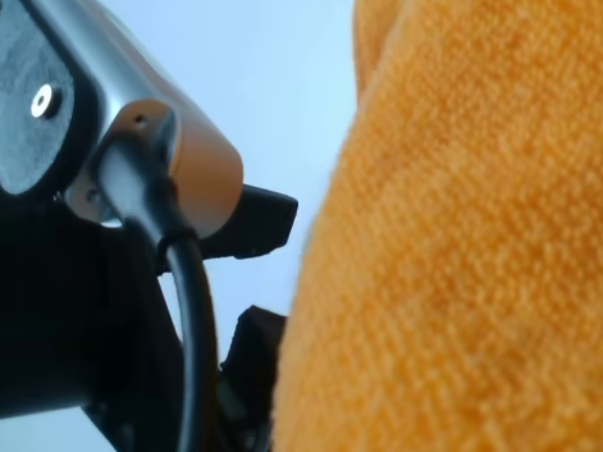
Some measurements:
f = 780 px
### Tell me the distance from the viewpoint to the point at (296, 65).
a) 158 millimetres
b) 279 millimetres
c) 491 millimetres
b) 279 millimetres

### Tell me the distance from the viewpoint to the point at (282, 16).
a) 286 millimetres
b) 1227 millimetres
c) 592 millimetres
a) 286 millimetres

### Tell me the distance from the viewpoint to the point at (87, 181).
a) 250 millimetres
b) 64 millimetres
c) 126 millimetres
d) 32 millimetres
c) 126 millimetres

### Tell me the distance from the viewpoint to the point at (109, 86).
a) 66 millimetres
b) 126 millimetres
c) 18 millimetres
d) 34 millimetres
b) 126 millimetres

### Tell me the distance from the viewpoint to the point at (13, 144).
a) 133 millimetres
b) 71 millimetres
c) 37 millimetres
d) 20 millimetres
a) 133 millimetres

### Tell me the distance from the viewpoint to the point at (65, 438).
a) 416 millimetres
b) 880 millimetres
a) 416 millimetres

